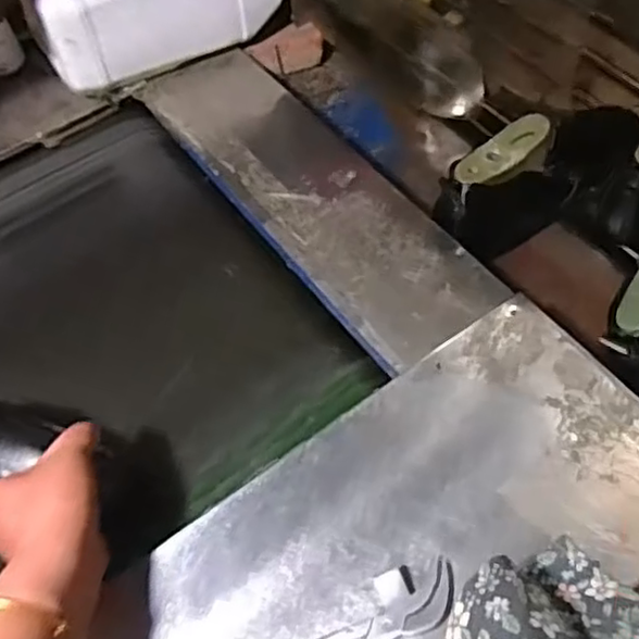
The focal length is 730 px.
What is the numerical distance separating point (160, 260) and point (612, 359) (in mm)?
426

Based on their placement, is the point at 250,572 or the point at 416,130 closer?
the point at 250,572

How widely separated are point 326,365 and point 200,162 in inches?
11.15

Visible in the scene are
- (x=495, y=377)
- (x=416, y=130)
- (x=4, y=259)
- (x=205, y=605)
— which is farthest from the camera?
(x=416, y=130)

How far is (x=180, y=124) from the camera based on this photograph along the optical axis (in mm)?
802

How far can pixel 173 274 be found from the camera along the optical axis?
71.1cm

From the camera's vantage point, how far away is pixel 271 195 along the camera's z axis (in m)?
0.724

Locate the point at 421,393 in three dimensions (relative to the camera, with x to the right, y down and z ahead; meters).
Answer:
(0.081, 0.058, 0.576)

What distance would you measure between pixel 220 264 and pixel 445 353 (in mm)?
239

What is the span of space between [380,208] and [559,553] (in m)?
0.350

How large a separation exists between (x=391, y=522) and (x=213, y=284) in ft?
0.927

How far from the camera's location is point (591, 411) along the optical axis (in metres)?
0.555

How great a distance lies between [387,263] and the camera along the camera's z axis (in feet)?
2.170

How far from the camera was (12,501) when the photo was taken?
0.496 metres

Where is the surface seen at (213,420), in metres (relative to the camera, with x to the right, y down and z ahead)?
(-0.085, 0.081, 0.620)

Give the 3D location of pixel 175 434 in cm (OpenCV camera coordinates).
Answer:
(-11.6, 9.2, 62.2)

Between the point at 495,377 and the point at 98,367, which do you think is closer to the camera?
the point at 495,377

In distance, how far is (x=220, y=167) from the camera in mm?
753

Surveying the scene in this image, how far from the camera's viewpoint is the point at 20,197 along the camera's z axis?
0.786 m

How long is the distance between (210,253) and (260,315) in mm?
95

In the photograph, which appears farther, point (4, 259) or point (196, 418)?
point (4, 259)

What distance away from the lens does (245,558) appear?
526 mm

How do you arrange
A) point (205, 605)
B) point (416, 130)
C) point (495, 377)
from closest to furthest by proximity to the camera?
point (205, 605) < point (495, 377) < point (416, 130)
